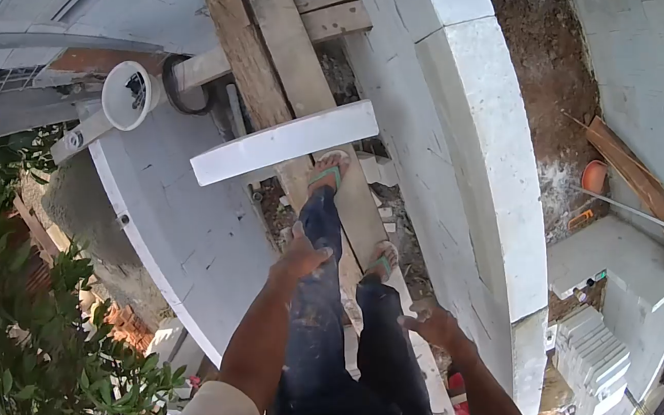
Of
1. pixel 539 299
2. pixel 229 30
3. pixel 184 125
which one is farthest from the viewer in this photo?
pixel 184 125

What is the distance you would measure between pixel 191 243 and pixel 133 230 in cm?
49.2

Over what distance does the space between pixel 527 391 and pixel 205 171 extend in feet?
3.874

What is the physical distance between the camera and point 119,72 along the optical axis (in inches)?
37.53

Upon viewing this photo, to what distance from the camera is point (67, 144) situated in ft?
3.792

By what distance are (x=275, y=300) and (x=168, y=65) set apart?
1.099 metres

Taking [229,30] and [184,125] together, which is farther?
[184,125]

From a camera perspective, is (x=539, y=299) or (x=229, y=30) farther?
(x=229, y=30)

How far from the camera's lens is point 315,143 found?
89.0 centimetres

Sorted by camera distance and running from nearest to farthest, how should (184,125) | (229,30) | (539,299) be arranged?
1. (539,299)
2. (229,30)
3. (184,125)

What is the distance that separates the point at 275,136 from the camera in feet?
2.907

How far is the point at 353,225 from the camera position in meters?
1.158

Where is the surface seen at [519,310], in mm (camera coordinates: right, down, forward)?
(383, 216, 546)

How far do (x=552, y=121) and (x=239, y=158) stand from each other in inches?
121.71

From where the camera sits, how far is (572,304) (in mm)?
3427

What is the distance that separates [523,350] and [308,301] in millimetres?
526

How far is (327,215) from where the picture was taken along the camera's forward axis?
0.920 m

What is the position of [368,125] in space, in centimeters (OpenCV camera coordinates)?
(10.2, -23.4, 87.6)

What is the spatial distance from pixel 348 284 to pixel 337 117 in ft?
2.291

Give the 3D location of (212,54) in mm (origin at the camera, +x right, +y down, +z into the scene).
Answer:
(-489, -607, 1094)

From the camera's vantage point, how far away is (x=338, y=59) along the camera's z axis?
2.833 m

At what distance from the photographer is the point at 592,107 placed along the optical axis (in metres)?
2.502
